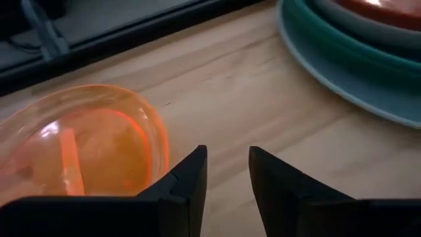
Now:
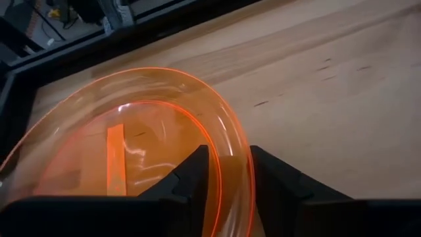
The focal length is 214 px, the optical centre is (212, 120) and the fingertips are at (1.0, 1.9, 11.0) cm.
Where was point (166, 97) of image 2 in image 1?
[106, 105]
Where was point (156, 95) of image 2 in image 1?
[96, 104]
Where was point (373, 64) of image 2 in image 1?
[231, 76]
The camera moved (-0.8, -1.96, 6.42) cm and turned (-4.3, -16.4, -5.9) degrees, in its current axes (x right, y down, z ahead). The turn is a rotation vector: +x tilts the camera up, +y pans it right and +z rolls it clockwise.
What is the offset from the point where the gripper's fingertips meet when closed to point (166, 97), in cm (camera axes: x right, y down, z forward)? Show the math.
Match in image 1: (106, 105)
Lens distortion: small, but the parallax is too slight for a reliable depth
Estimated depth: about 13.2 cm
Right of the camera = (x - centre x) * depth / focal length = (166 - 212) * 13.2 / 214 = -2.8 cm
Down from the camera = (y - centre y) * depth / focal length = (97 - 120) * 13.2 / 214 = -1.4 cm
From the fingertips = (right, down, depth) - fingertips = (-2.8, -1.4, 13.2) - (1.0, 1.9, 11.0) = (-3.8, -3.3, 2.2) cm
Between the fingers? no
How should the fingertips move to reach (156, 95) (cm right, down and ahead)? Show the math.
Match in image 1: (96, 104)
Lens distortion: small
Without the rotation = (96, 104) rotated by (4.3, 16.4, 5.9) degrees = (168, 82)
Parallax in y = 82 - 95 = -13 px
Pixels from centre = 82 - 120 = -38 px
Depth = (focal length * move down - pixels from centre * move ahead) / parallax = (214 * (-1.96) - (-38) * 6.42) / (-13) = (-419.44 - (-243.96)) / (-13) = -175.48 / (-13) = 13.5 cm
Right of the camera = (x - centre x) * depth / focal length = (156 - 212) * 13.5 / 214 = -3.5 cm
Down from the camera = (y - centre y) * depth / focal length = (95 - 120) * 13.5 / 214 = -1.6 cm
From the fingertips = (right, down, depth) - fingertips = (-3.5, -1.6, 13.5) - (1.0, 1.9, 11.0) = (-4.5, -3.5, 2.5) cm
Between the fingers? no
